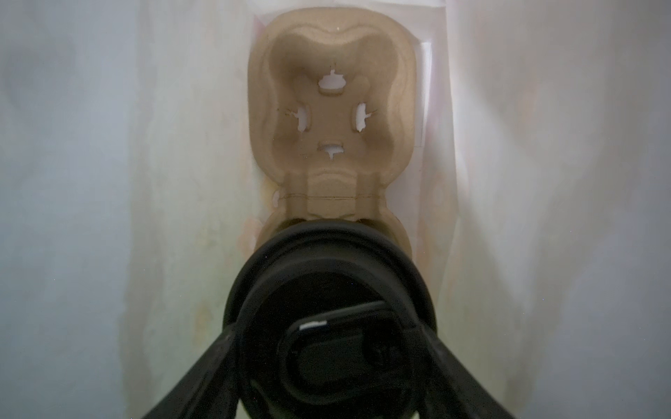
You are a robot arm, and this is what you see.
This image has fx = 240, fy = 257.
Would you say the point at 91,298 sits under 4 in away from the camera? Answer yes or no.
No
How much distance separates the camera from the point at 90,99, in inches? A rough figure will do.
7 in
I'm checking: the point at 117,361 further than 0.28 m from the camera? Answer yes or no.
No
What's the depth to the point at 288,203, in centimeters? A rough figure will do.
13 cm
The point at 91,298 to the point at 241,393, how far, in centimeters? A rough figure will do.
18 cm
